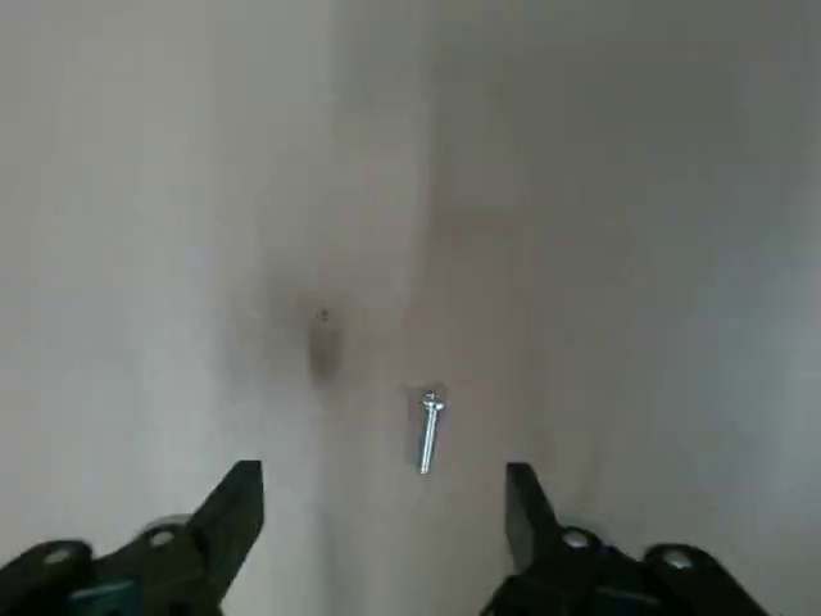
Q: Which direction, left or right, aligns the end effector with the long silver screw at (434, 403)?
A: I'd say right.
Q: how far forward must the claw go to be level with the long silver screw at (434, 403)
Measure in m.
A: That'd be 0.039 m.
